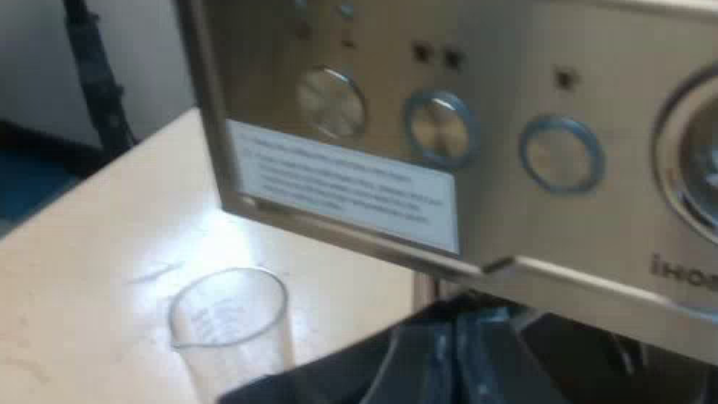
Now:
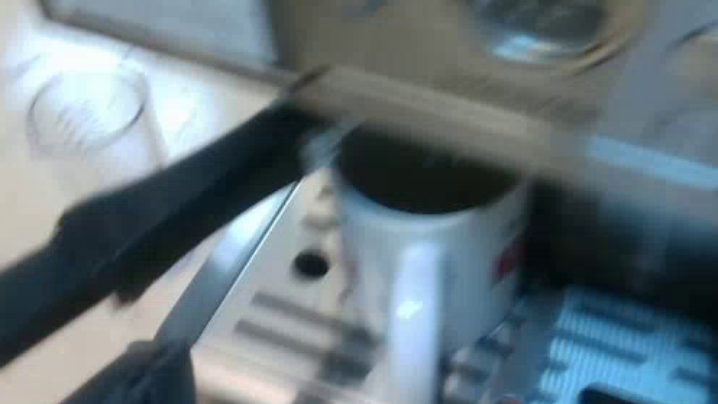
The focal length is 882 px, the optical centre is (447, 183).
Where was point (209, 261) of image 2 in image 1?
out of view
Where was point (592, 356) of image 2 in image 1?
out of view
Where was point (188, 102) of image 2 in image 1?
[314, 312]
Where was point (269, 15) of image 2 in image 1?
[461, 203]
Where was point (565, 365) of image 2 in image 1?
out of view
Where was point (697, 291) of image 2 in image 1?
out of view
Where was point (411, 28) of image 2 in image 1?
[619, 216]
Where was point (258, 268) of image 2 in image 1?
out of view
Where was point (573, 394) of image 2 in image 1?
out of view
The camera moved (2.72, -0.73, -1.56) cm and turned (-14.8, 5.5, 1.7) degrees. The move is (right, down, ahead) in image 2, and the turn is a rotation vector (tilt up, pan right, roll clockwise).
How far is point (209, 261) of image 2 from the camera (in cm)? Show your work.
In image 1: out of view, so can't triangulate
Depth ≈ 42.3 cm
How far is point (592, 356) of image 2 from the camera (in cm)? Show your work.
In image 1: out of view, so can't triangulate
Depth ≈ 38.4 cm
